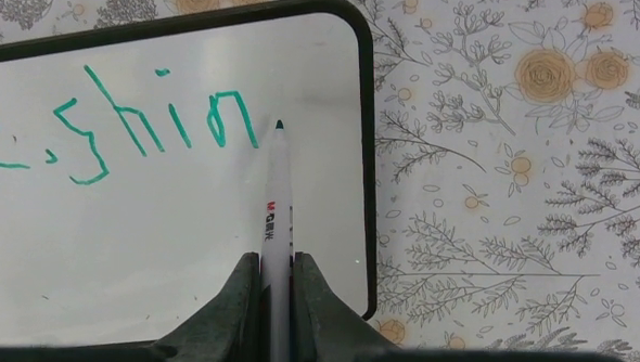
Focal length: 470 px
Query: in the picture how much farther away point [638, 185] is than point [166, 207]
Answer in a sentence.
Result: The extra depth of point [638, 185] over point [166, 207] is 101 millimetres.
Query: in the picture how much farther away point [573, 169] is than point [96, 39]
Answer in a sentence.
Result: The extra depth of point [573, 169] over point [96, 39] is 158 millimetres.
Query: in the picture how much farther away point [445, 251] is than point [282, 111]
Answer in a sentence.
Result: The extra depth of point [445, 251] over point [282, 111] is 127 millimetres.
